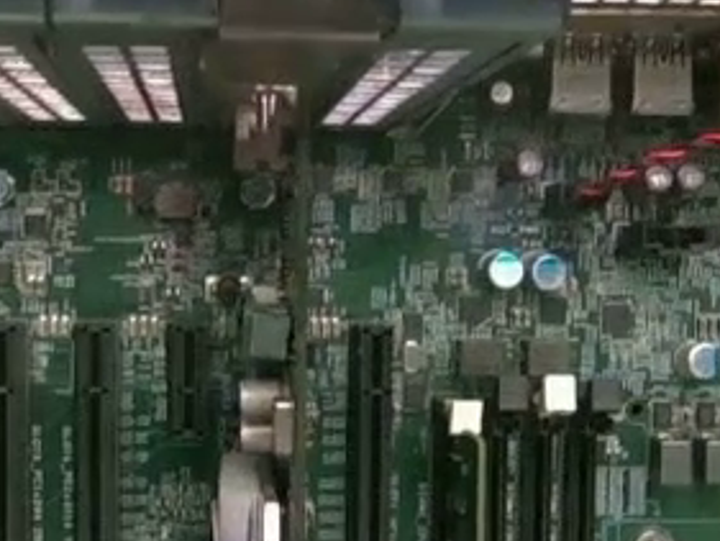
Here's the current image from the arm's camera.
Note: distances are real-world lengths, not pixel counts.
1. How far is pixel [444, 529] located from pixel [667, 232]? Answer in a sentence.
That's roughly 8.3 cm.
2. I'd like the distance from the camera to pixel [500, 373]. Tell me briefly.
Roughly 23.4 cm.
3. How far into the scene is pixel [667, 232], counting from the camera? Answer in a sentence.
It's roughly 23.4 cm from the lens.
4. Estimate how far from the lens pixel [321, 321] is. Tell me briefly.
22.8 cm from the camera.
